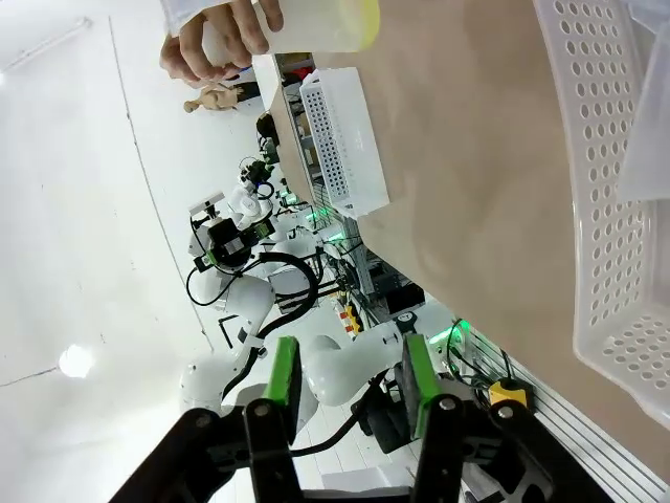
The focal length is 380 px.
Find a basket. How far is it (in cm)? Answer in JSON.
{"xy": [333, 100], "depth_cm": 63.3}
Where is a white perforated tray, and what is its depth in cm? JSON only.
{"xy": [622, 313], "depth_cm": 21.1}
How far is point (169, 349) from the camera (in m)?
4.726
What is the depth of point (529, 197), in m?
0.329
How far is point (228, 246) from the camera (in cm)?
65.7
